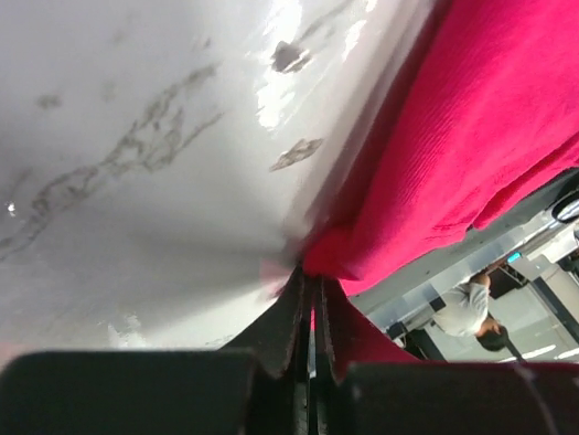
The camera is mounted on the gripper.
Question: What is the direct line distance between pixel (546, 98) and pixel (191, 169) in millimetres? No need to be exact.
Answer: 118 millimeters.

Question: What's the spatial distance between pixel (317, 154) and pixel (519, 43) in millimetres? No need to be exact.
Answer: 42 millimeters.

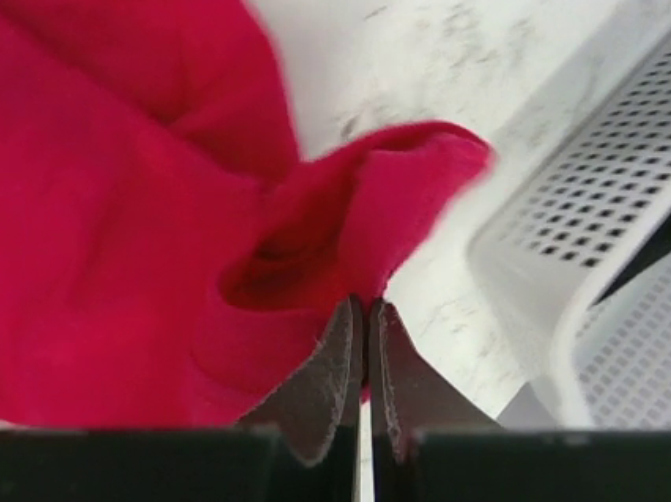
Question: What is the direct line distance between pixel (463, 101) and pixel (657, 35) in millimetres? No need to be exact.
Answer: 185 millimeters.

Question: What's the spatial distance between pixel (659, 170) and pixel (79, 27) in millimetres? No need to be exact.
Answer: 275 millimeters.

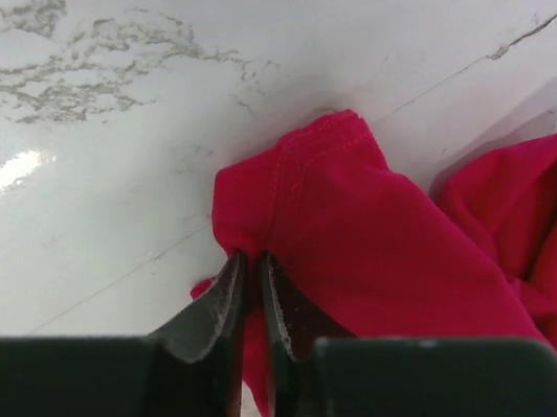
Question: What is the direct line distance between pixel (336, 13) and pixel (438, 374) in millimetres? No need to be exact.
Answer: 112 millimeters.

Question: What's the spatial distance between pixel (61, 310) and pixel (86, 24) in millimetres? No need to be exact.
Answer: 94 millimeters.

